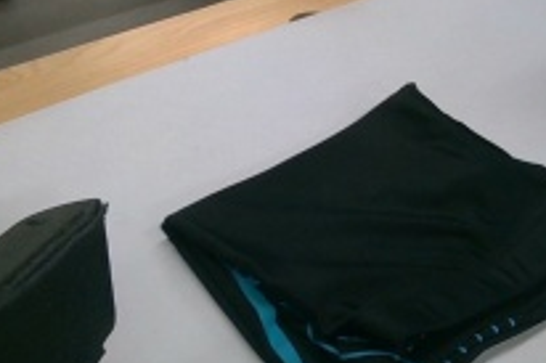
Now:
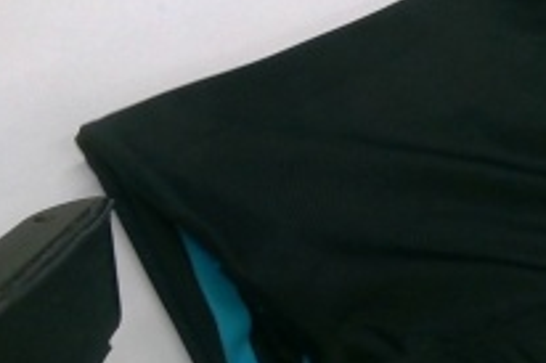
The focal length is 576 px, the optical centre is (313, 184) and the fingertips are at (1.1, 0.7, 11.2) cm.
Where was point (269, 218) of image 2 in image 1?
[279, 254]
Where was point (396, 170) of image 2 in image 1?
[349, 224]
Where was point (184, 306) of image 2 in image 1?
[236, 308]
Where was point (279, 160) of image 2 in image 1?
[282, 224]
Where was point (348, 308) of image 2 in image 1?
[328, 294]
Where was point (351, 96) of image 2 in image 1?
[320, 186]
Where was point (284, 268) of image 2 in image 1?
[291, 278]
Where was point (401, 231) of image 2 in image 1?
[354, 255]
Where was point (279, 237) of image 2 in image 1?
[286, 263]
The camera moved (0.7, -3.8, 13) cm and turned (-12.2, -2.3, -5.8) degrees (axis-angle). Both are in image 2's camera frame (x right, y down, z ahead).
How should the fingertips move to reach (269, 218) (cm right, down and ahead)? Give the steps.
Match in image 1: (279, 254)
Lens distortion: small
Without the rotation = (279, 254) rotated by (12.2, 2.3, 5.8) degrees = (302, 128)
Disparity in y = 128 - 218 = -90 px
Pixels from centre = 128 - 184 = -56 px
Depth = (focal length * move down - pixels from centre * move ahead) / disparity = (576 * (-3.8) - (-56) * 13) / (-90) = (-2188.8 - (-728)) / (-90) = -1460.8 / (-90) = 16.2 cm
Right of the camera = (x - centre x) * depth / focal length = (269 - 313) * 16.2 / 576 = -1.2 cm
Down from the camera = (y - centre y) * depth / focal length = (218 - 184) * 16.2 / 576 = 1.0 cm
From the fingertips = (right, down, depth) - fingertips = (-1.2, 1.0, 16.2) - (1.1, 0.7, 11.2) = (-2.3, 0.3, 5.0) cm
Is that point where the fingertips would close? no
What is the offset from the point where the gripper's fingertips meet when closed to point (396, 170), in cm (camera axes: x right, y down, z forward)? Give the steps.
Match in image 1: (349, 224)
Lens distortion: small
Without the rotation = (349, 224) rotated by (12.2, 2.3, 5.8) degrees = (375, 106)
Disparity in y = 106 - 170 = -64 px
Pixels from centre = 106 - 184 = -78 px
Depth = (focal length * move down - pixels from centre * move ahead) / disparity = (576 * (-3.8) - (-78) * 13) / (-64) = (-2188.8 - (-1014)) / (-64) = -1174.8 / (-64) = 18.4 cm
Right of the camera = (x - centre x) * depth / focal length = (396 - 313) * 18.4 / 576 = 2.7 cm
Down from the camera = (y - centre y) * depth / focal length = (170 - 184) * 18.4 / 576 = -0.4 cm
From the fingertips = (right, down, depth) - fingertips = (2.7, -0.4, 18.4) - (1.1, 0.7, 11.2) = (1.6, -1.1, 7.2) cm
Is that point where the fingertips would close? no
